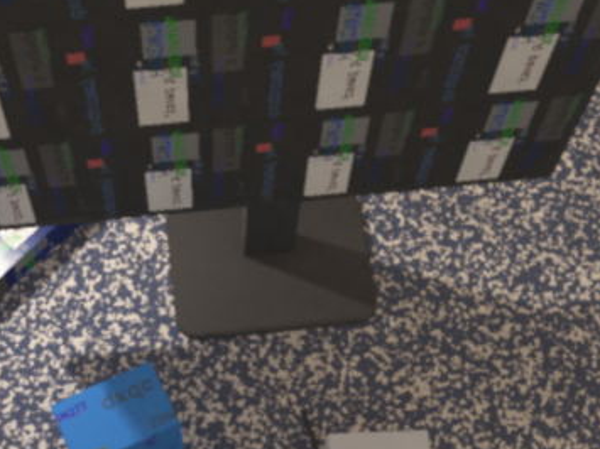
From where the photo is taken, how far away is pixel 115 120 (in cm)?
93.0

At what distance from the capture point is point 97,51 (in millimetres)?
846

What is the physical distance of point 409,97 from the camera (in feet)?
3.173

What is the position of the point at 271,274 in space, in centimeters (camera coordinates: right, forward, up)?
(-3.2, 120.1, -5.4)

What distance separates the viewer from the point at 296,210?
1.134m

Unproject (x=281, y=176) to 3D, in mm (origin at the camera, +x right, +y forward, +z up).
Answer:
(-18, 1051, 46)

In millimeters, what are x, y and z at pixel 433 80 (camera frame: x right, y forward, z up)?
(113, 950, 122)

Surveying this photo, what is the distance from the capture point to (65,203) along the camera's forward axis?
3.395ft

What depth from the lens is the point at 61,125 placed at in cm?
92.4

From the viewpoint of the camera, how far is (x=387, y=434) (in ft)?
3.516

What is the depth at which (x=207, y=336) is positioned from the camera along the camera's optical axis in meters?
1.161

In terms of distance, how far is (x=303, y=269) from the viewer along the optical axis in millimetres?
1207
